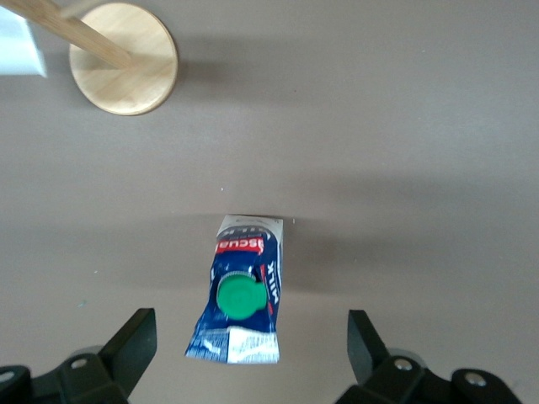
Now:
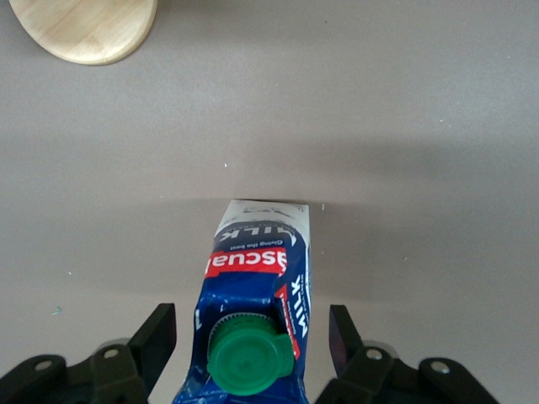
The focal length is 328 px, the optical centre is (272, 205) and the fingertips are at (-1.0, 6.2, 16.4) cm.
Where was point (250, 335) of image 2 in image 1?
[242, 282]
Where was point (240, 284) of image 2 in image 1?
[236, 256]
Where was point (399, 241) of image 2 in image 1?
[350, 246]
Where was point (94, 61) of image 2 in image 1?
[129, 113]
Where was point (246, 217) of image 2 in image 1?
[238, 223]
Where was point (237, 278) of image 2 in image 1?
[234, 253]
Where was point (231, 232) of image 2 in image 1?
[229, 231]
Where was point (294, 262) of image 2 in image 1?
[269, 251]
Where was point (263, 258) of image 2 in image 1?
[249, 243]
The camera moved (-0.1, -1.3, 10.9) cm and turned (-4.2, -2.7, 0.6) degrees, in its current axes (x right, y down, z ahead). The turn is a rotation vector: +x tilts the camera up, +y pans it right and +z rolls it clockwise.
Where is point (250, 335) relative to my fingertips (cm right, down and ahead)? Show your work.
Same point in image 1: (242, 282)
Lens distortion: small
Without the rotation = (242, 282) rotated by (4.2, 2.7, -0.6) degrees = (259, 257)
Shift in y = 257 - 335 = -78 px
Pixels from centre = 257 - 205 = 52 px
Depth = (focal length * move down - pixels from centre * move ahead) / shift = (328 * (-1.3) - 52 * 10.9) / (-78) = (-426.4 - 566.8) / (-78) = -993.2 / (-78) = 12.7 cm
Right of the camera = (x - centre x) * depth / focal length = (250 - 272) * 12.7 / 328 = -0.9 cm
Down from the camera = (y - centre y) * depth / focal length = (335 - 205) * 12.7 / 328 = 5.0 cm
From the fingertips = (right, down, depth) - fingertips = (-0.9, 5.0, 12.7) - (-1.0, 6.2, 16.4) = (0.1, -1.2, -3.7) cm
Is that point where the fingertips would close? maybe
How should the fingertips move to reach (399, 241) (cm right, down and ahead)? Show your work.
Same point in image 1: (350, 246)
Lens distortion: small
Without the rotation = (350, 246) rotated by (4.2, 2.7, -0.6) degrees = (366, 221)
Shift in x = 366 - 399 = -33 px
Pixels from centre = 366 - 272 = 94 px
Depth = (focal length * move right - pixels from centre * move ahead) / shift = (328 * (-0.1) - 94 * 10.9) / (-33) = (-32.8 - 1024.6) / (-33) = -1057.4 / (-33) = 32.0 cm
Right of the camera = (x - centre x) * depth / focal length = (399 - 272) * 32.0 / 328 = 12.4 cm
Down from the camera = (y - centre y) * depth / focal length = (241 - 205) * 32.0 / 328 = 3.5 cm
From the fingertips = (right, down, depth) - fingertips = (12.4, 3.5, 32.0) - (-1.0, 6.2, 16.4) = (13.4, -2.7, 15.6) cm
Is that point where the fingertips would close? no
